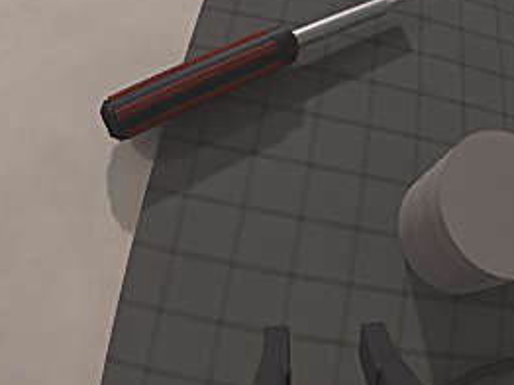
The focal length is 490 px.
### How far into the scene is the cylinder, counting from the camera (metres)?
0.138 m

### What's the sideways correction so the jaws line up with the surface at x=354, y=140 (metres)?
0.018 m right

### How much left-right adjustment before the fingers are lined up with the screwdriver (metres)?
0.030 m left

